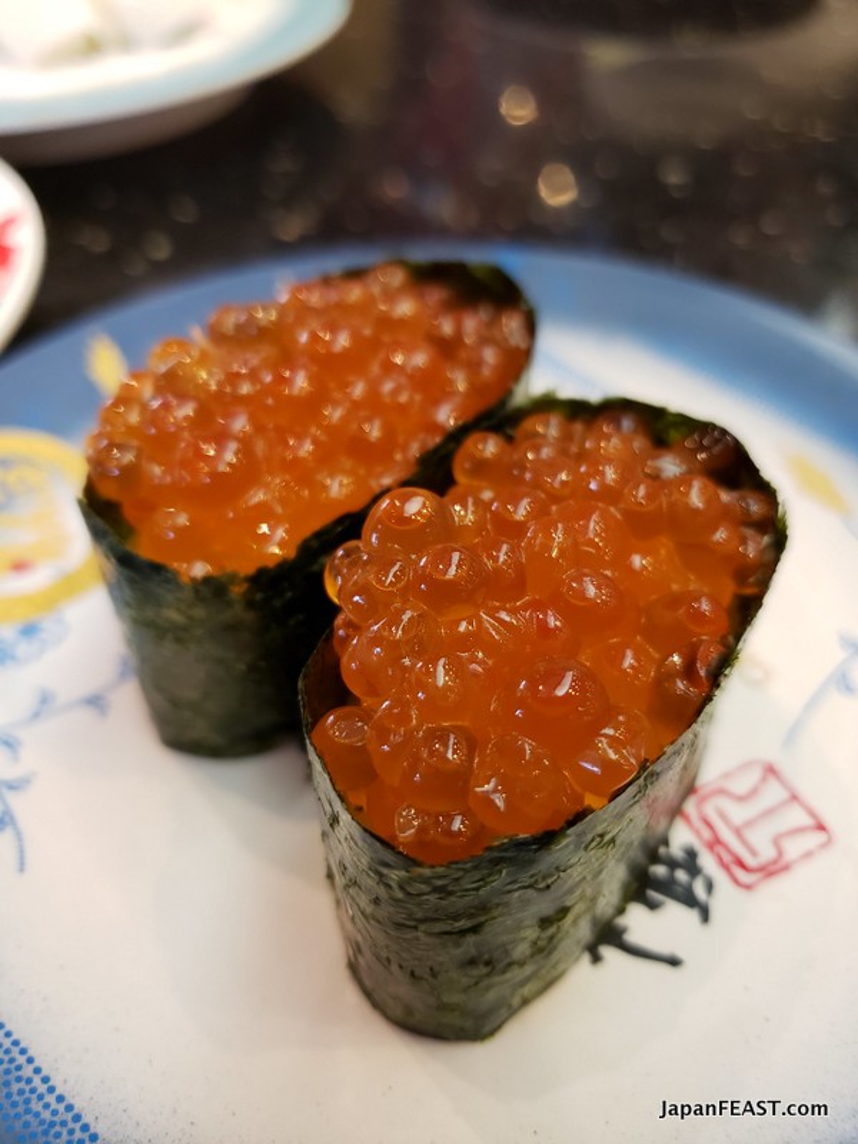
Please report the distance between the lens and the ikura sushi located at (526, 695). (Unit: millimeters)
about 111 mm
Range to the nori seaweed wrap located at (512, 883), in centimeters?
about 11.0 cm
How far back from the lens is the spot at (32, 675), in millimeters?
about 150 mm
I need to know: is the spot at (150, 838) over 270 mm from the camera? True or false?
false
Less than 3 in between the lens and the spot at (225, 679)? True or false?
false
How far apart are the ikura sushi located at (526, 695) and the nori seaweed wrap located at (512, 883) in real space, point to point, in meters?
about 0.014 m
